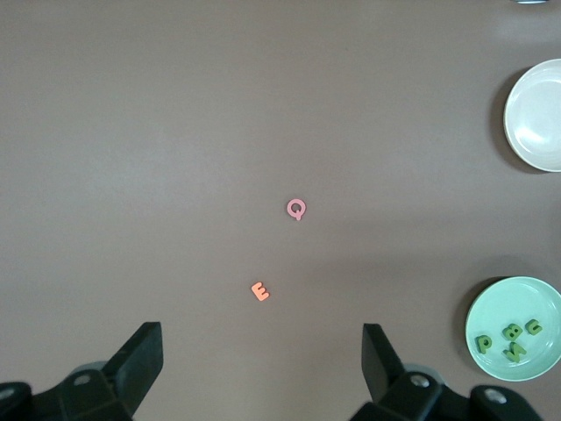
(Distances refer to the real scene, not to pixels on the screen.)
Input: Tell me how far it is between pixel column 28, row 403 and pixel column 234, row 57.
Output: It comes to 605 millimeters.
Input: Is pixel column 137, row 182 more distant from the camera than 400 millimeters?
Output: yes
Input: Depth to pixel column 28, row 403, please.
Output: Maybe 98 millimeters.
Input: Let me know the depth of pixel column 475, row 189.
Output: Estimated at 632 millimeters.
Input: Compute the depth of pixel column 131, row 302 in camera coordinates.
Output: Around 623 millimeters.
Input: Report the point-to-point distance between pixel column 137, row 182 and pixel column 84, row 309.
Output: ~253 millimeters
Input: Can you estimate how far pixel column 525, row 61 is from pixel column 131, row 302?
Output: That's roughly 850 millimeters.
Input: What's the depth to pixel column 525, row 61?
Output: Close to 621 millimeters.
